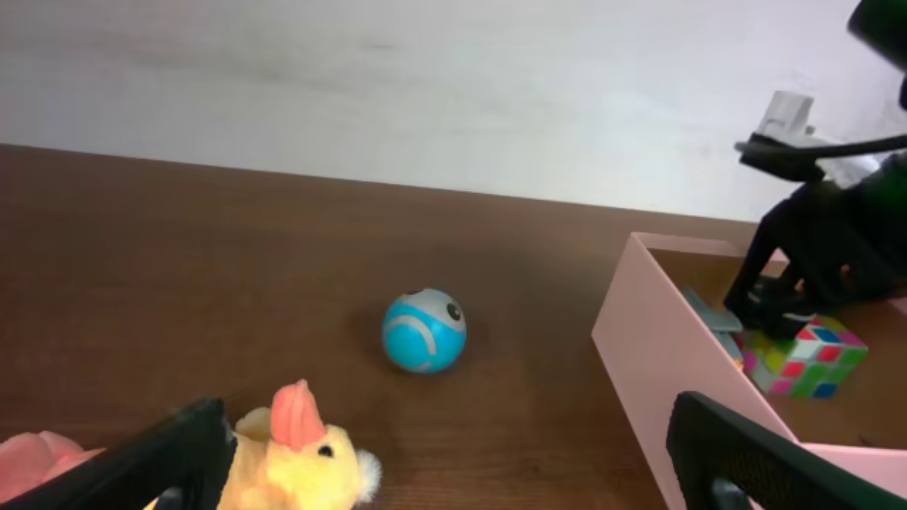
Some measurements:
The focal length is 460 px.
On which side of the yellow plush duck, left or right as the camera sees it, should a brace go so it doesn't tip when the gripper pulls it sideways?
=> right
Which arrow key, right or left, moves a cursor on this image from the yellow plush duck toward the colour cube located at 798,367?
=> right
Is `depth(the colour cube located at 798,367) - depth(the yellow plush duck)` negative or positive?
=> positive
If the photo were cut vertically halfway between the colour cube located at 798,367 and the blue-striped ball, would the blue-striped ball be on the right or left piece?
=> left
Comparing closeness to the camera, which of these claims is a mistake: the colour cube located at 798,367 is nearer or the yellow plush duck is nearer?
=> the colour cube is nearer
